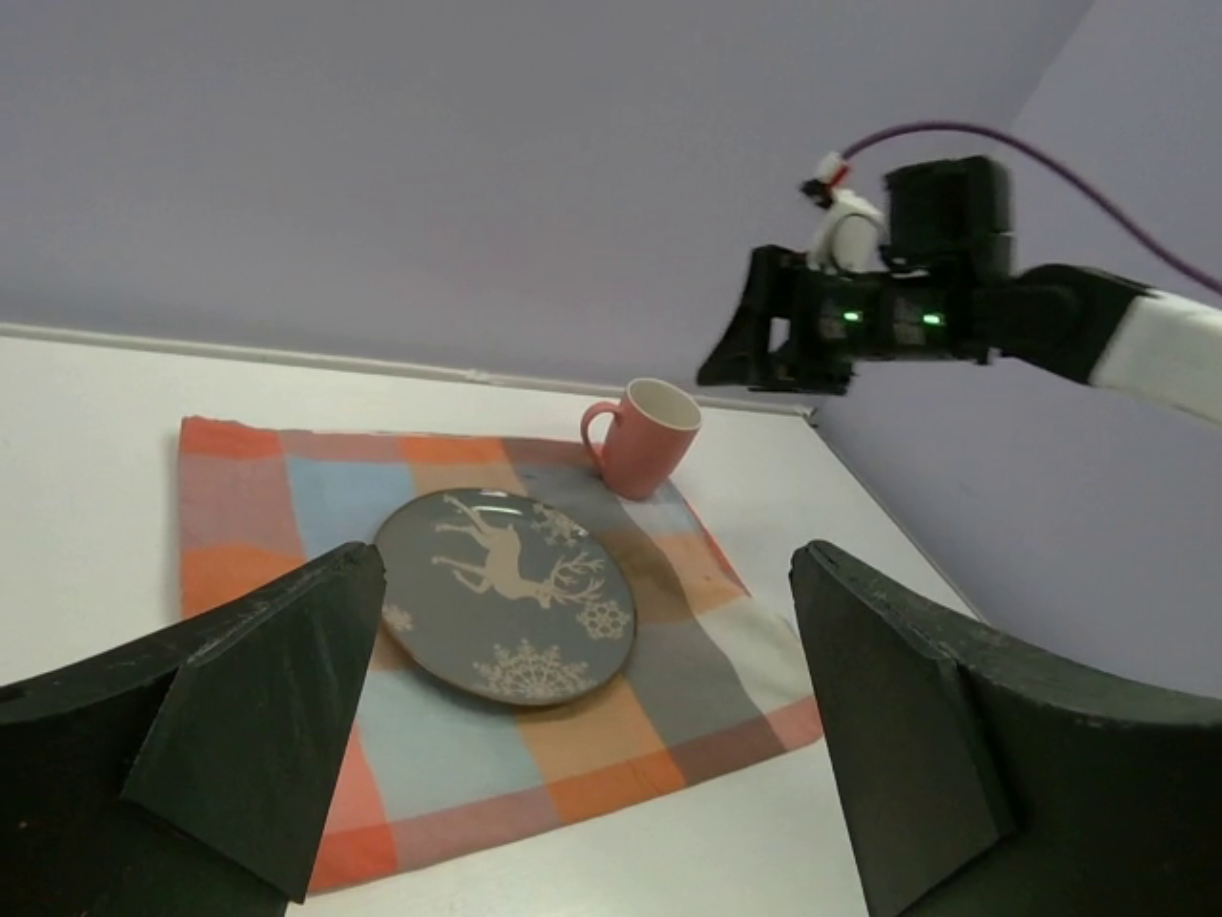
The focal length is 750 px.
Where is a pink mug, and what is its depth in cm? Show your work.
Position in the image: (655, 419)
Edges: (600, 470), (680, 390)
Apparent size = sqrt((680 - 600)^2 + (470 - 390)^2) = 113 px
Real size ≈ 11.4 cm
Depth = focal length * real size / apparent size = 750 * 11.4 / 113 = 75.7 cm
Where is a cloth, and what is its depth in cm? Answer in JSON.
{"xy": [451, 774], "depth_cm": 45.8}
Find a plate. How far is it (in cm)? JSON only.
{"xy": [510, 606], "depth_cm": 57.7}
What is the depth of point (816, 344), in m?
0.53
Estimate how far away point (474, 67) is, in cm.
63.0
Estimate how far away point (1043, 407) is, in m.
0.86
